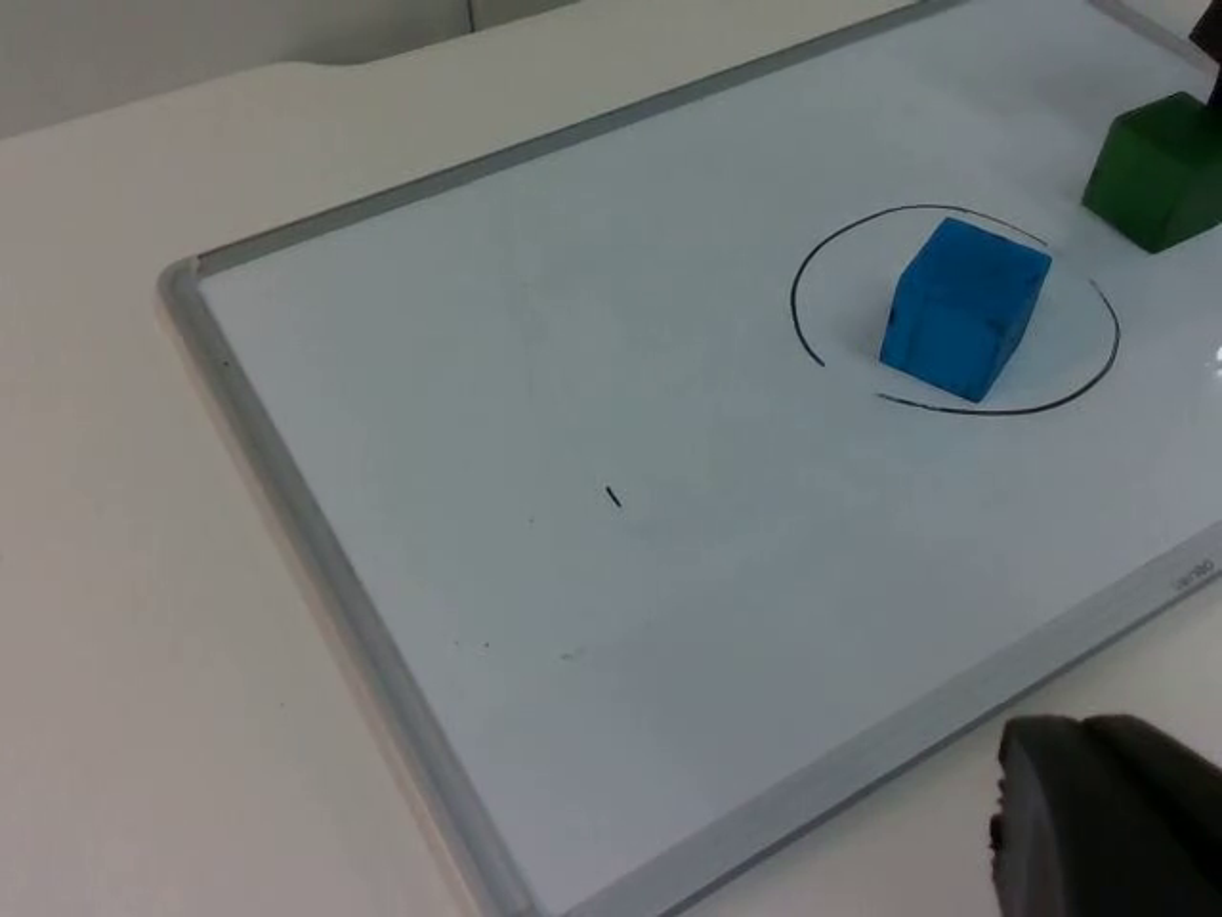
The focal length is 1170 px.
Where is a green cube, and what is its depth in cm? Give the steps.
Pixel: (1156, 182)
Edges: (1152, 104), (1152, 251)
Apparent size = 251 - 104 = 147 px
Actual size ~ 7.0 cm
Depth = focal length * actual size / apparent size = 1170 * 7.0 / 147 = 55.7 cm
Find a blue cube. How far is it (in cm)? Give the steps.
Pixel: (969, 291)
Edges: (931, 383), (991, 234)
Apparent size = sqrt((991 - 931)**2 + (383 - 234)**2) = 161 px
Actual size ~ 6.7 cm
Depth = focal length * actual size / apparent size = 1170 * 6.7 / 161 = 48.7 cm
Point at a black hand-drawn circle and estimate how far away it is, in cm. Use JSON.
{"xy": [905, 209], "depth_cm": 60.3}
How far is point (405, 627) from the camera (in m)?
0.447
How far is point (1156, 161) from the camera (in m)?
0.560
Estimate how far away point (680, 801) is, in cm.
40.0
